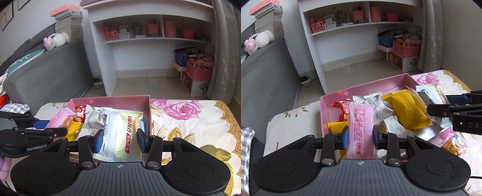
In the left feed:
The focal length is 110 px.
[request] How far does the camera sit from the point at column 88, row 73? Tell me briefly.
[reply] Close to 106.5 centimeters.
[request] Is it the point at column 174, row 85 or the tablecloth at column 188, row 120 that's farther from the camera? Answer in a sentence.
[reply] The point at column 174, row 85, it's more distant.
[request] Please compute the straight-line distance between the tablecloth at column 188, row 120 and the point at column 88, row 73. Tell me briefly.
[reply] ~101.6 centimeters
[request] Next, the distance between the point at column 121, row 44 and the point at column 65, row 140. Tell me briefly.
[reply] approx 110.9 centimeters
